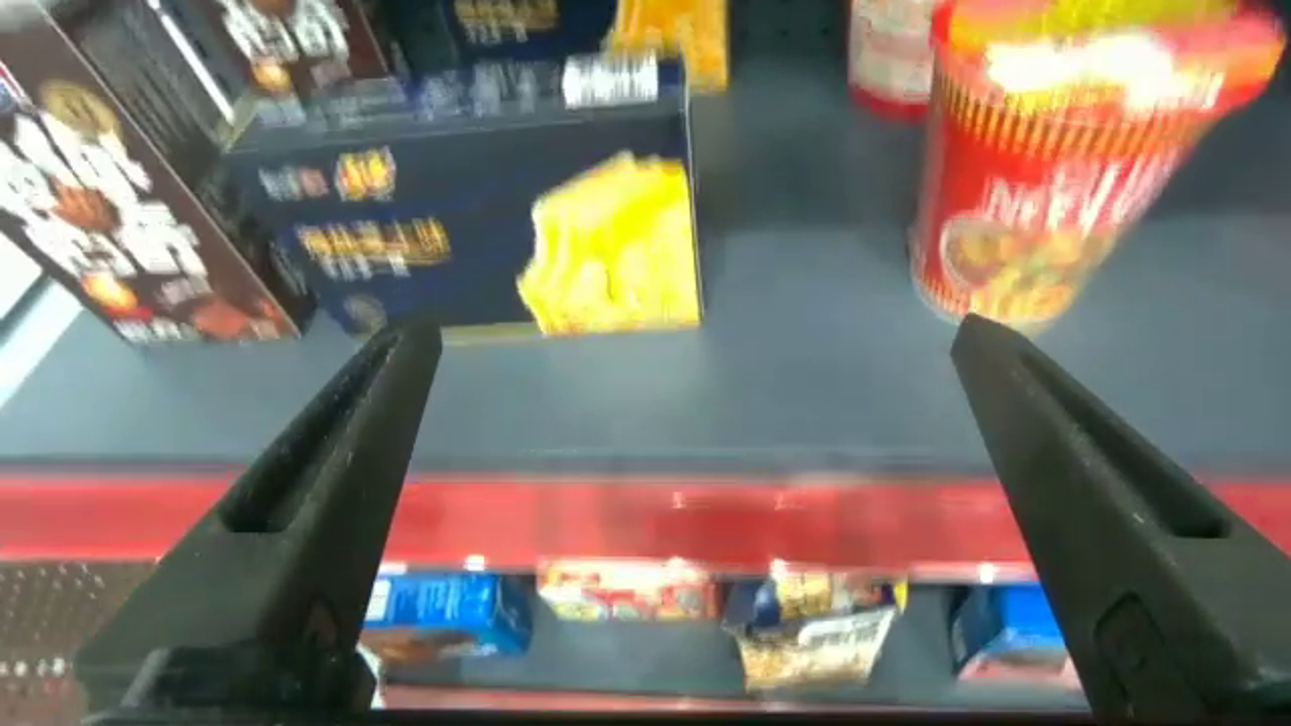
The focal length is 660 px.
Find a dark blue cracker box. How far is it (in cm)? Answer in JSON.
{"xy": [473, 194], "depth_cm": 23.2}
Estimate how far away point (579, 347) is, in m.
0.28
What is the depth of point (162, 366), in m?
0.30
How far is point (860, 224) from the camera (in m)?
0.31
